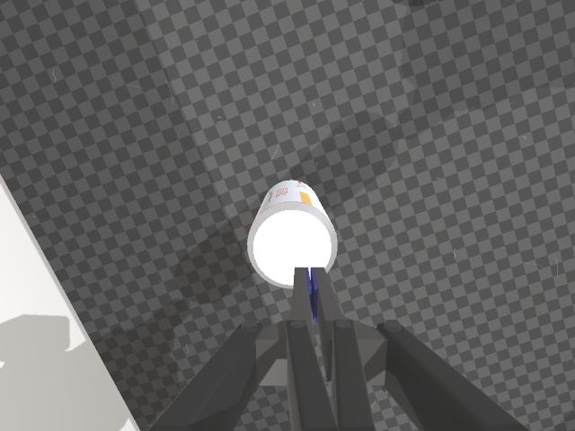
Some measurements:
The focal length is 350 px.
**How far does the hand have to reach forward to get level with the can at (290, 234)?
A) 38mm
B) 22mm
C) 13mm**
A)

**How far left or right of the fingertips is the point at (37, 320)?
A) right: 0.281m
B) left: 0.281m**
B)

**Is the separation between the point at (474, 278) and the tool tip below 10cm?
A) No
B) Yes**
A)

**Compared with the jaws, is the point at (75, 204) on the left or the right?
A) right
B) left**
B)

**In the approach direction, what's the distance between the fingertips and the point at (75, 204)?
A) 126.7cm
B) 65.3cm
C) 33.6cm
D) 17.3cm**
D)

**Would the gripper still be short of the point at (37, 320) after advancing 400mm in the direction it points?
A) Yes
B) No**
B)

